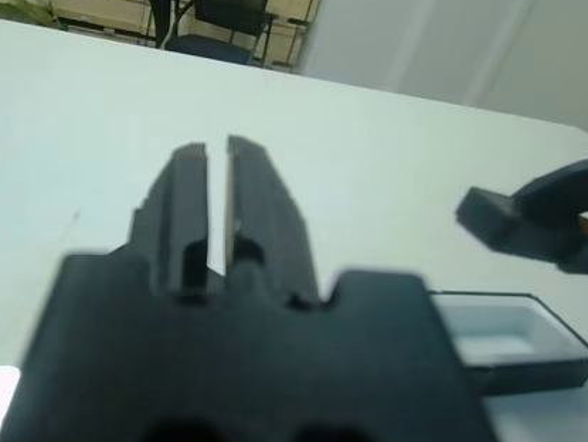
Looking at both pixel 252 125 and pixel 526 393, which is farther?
pixel 252 125

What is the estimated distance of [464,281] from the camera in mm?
321

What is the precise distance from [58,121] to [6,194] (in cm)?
12.3

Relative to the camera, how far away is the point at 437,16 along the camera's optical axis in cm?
288.0

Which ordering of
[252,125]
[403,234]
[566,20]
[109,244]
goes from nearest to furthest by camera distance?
1. [109,244]
2. [403,234]
3. [252,125]
4. [566,20]

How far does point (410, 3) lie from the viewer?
2.83m

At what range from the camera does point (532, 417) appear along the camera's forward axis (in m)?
0.23

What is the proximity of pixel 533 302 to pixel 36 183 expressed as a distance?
1.048 feet

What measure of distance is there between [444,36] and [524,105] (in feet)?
2.23

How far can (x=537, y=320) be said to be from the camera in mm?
270

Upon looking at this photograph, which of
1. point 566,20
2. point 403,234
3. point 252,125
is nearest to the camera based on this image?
point 403,234

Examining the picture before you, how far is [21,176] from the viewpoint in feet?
0.84

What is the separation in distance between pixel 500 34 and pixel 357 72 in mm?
928

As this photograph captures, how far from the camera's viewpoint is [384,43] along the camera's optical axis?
9.744 ft

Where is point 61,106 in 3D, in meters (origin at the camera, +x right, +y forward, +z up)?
(-0.217, 0.357, 0.107)

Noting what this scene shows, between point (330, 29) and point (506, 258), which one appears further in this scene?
point (330, 29)

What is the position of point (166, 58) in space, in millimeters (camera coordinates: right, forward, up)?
(-187, 584, 242)

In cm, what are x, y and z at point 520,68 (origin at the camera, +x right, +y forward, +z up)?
(141.7, 285.6, 97.2)

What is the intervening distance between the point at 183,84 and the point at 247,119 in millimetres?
114

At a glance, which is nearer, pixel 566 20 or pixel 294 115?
pixel 294 115

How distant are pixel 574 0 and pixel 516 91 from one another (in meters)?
0.56

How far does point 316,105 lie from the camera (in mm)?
594

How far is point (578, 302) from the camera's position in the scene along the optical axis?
34.6 cm
